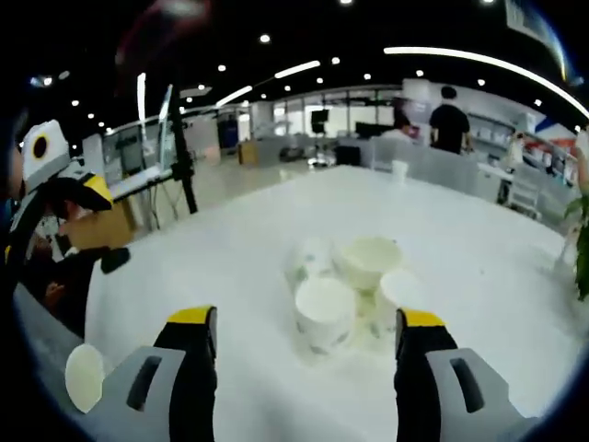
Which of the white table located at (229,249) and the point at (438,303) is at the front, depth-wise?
the point at (438,303)
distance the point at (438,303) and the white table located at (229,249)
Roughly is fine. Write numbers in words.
thirty-eight centimetres
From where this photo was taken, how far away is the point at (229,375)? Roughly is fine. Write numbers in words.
fifteen centimetres
